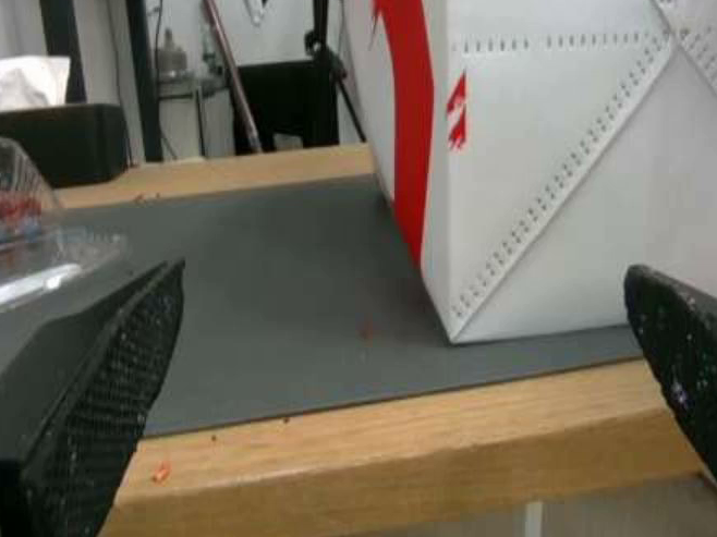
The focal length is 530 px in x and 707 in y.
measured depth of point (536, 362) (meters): 0.220
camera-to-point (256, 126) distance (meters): 2.822
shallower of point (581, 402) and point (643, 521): point (581, 402)
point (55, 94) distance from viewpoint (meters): 0.714
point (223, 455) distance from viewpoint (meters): 0.192
